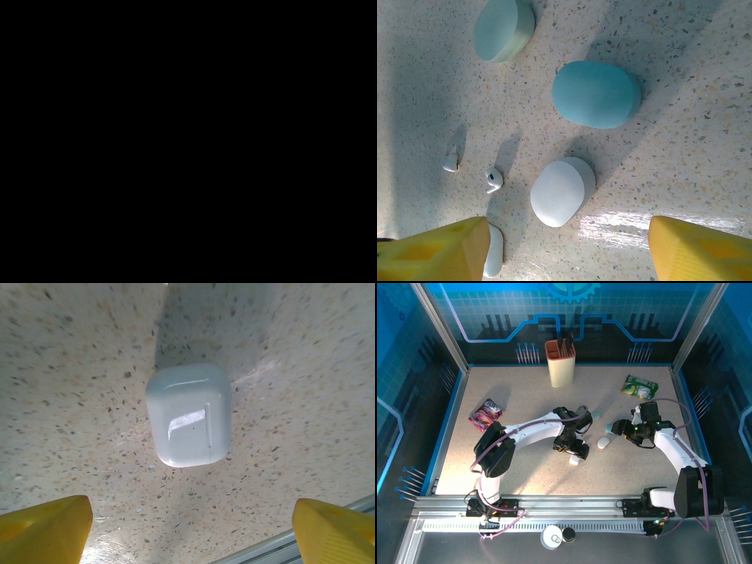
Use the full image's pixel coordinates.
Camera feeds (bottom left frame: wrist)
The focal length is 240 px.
> Give me the range from the camera to the closed white square charging case seen at (188, 414). Give it in mm. A rough figure will do.
119 mm
> I need to know which of the surface at (311, 429) and the surface at (267, 370) is farther from the camera.
the surface at (311, 429)
> Is the surface at (39, 332) out past 60 mm from the camera? Answer yes or no.
yes
> The surface at (54, 544) is how far from the camera? Give it in mm. A rough figure will do.
75 mm
> Depth comparison between the surface at (24, 527) and the surface at (117, 473): which is farther?
the surface at (117, 473)
> the camera and the surface at (85, 476) less than 92 mm apart? Answer yes or no.
no
